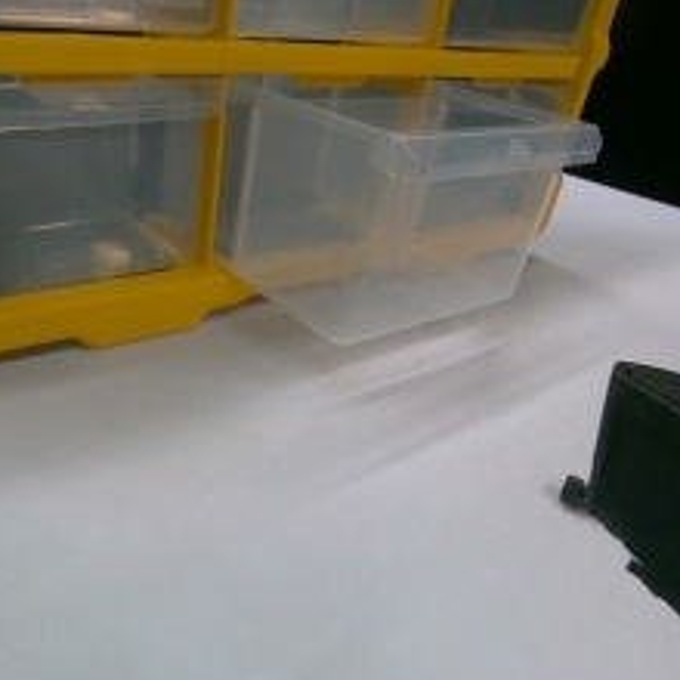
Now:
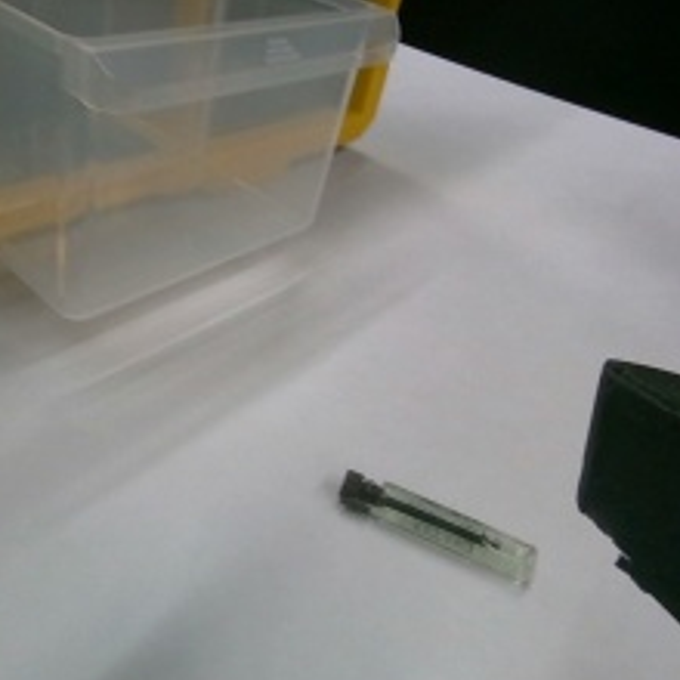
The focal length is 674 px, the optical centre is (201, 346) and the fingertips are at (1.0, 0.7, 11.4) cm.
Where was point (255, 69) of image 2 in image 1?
[499, 160]
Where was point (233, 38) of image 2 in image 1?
[488, 137]
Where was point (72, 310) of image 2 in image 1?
[339, 337]
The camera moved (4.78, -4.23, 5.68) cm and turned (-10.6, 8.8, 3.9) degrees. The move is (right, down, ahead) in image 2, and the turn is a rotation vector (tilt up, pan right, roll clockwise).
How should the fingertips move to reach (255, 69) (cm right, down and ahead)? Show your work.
In image 1: (499, 160)
Lens distortion: small
Corrected for the turn = (499, 160) rotated by (10.6, -8.8, -3.9) degrees = (381, 14)
Disparity in x = 381 - 255 = 126 px
Pixels from centre = 381 - 201 = 180 px
Depth = (focal length * move right - pixels from centre * move ahead) / disparity = (674 * 4.78 - 180 * 5.68) / 126 = (3221.72 - 1022.4) / 126 = 2199.32 / 126 = 17.5 cm
Right of the camera = (x - centre x) * depth / focal length = (255 - 201) * 17.5 / 674 = 1.4 cm
Down from the camera = (y - centre y) * depth / focal length = (69 - 346) * 17.5 / 674 = -7.2 cm
From the fingertips = (right, down, depth) - fingertips = (1.4, -7.2, 17.5) - (1.0, 0.7, 11.4) = (0.4, -7.9, 6.1) cm
Would closing now pinch that exact spot? no
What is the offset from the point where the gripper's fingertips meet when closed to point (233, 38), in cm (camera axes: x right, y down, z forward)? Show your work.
In image 1: (488, 137)
Lens distortion: small
Corrected for the turn = (488, 137) rotated by (10.6, -8.8, -3.9) degrees = (370, -11)
Disparity in x = 370 - 233 = 137 px
Pixels from centre = 370 - 201 = 169 px
Depth = (focal length * move right - pixels from centre * move ahead) / disparity = (674 * 4.78 - 169 * 5.68) / 137 = (3221.72 - 959.92) / 137 = 2261.8 / 137 = 16.5 cm
Right of the camera = (x - centre x) * depth / focal length = (233 - 201) * 16.5 / 674 = 0.8 cm
Down from the camera = (y - centre y) * depth / focal length = (38 - 346) * 16.5 / 674 = -7.5 cm
From the fingertips = (right, down, depth) - fingertips = (0.8, -7.5, 16.5) - (1.0, 0.7, 11.4) = (-0.2, -8.2, 5.1) cm
Would closing now pinch that exact spot? no
